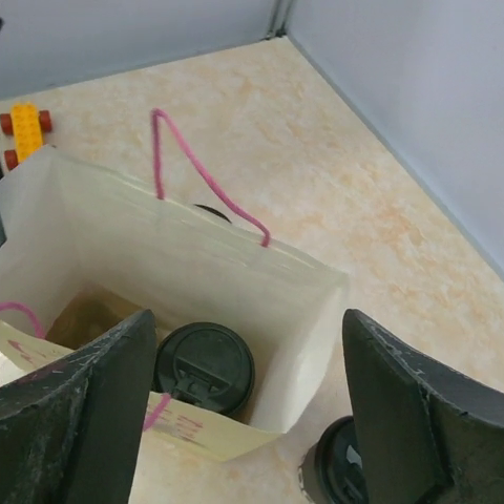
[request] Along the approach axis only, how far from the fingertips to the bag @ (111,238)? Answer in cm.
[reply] approximately 16.6 centimeters
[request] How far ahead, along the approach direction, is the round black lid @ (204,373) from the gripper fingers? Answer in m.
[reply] approximately 0.091 meters
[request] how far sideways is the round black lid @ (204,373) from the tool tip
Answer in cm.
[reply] left 4.4 centimeters
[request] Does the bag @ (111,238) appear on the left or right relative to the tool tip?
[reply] left
